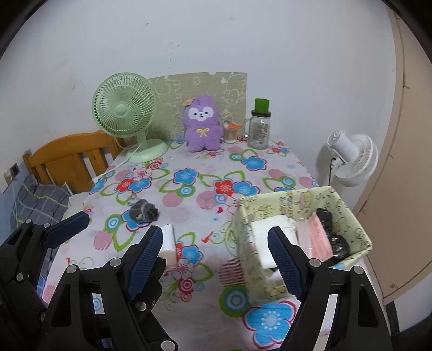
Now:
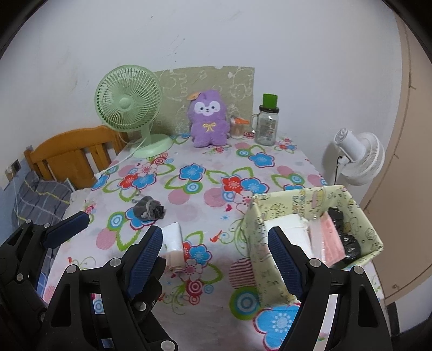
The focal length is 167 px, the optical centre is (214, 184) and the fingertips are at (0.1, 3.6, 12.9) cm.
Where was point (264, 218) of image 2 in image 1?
[252, 219]
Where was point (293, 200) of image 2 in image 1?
[280, 202]
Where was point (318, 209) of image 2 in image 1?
[306, 210]
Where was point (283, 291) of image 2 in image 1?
[266, 287]
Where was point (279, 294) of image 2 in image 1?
[263, 290]
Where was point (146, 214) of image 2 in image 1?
[141, 216]
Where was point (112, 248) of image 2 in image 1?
[109, 249]
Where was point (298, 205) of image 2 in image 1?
[286, 206]
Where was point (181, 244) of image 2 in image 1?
[174, 244]
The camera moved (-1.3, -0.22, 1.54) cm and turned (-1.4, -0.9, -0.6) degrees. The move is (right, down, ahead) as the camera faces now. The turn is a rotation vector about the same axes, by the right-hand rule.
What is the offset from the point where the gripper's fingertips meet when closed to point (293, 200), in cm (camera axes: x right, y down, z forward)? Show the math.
In image 1: (280, 202)
Lens distortion: too large to triangulate
Depth ≈ 24.9 cm
Right of the camera ≈ 12.8 cm
Down from the camera ≈ 2.6 cm
Offset = (right, down, depth) − fingertips = (12.8, 2.6, 24.9) − (0.1, 3.6, 12.9) = (12.7, -1.0, 12.0) cm
Between the fingers? no
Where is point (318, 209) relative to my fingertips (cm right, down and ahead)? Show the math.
In image 1: (306, 210)
Lens distortion: too large to triangulate
Depth ≈ 27.0 cm
Right of the camera ≈ 19.6 cm
Down from the camera ≈ 4.7 cm
Offset = (right, down, depth) − fingertips = (19.6, 4.7, 27.0) − (0.1, 3.6, 12.9) = (19.5, 1.1, 14.1) cm
Between the fingers? no
